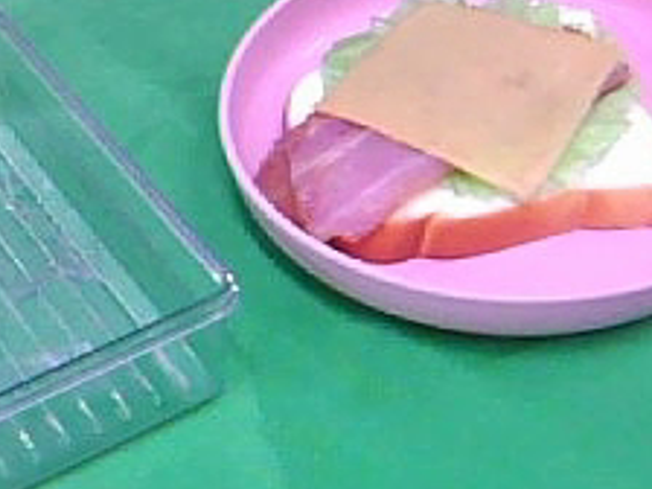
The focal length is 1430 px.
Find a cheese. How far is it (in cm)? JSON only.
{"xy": [478, 88], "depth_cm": 52.4}
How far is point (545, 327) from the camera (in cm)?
46.8
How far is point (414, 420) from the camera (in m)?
0.46
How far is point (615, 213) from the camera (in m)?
0.51
